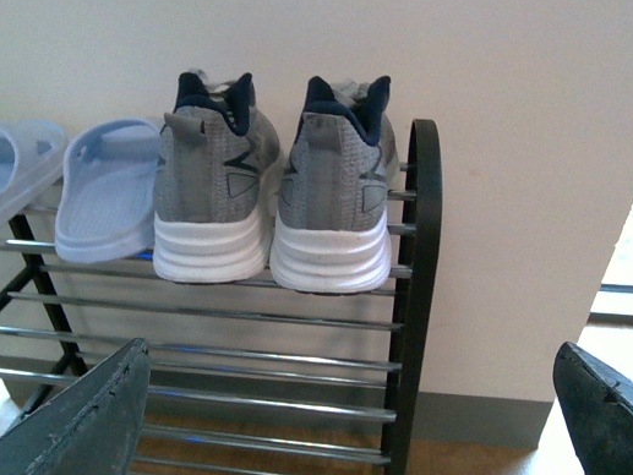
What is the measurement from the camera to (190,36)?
476 millimetres

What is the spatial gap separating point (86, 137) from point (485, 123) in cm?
37.5

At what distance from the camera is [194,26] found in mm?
471

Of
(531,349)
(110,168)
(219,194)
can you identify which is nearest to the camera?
(219,194)

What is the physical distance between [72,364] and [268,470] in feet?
1.147

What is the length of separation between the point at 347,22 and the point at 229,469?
25.53 inches

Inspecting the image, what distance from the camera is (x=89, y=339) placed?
714 millimetres

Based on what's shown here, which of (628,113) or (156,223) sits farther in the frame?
(628,113)

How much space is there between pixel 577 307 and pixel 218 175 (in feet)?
1.633

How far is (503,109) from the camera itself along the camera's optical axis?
48.2 cm

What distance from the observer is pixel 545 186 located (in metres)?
0.520

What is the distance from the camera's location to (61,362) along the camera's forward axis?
735 mm

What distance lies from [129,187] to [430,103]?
0.963ft

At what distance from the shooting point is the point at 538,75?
462 millimetres

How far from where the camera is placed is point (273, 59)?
0.479 m

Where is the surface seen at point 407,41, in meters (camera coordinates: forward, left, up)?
(0.457, -0.084, 0.183)

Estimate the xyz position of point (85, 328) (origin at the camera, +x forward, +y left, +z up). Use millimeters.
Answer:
(731, 351, -139)

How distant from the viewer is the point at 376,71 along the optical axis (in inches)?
18.61

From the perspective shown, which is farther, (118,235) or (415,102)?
(415,102)

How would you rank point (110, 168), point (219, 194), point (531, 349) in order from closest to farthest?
point (219, 194) < point (110, 168) < point (531, 349)

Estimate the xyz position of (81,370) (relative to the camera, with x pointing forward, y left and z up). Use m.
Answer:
(0.752, 0.368, -0.208)

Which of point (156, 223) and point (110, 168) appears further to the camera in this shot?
point (110, 168)
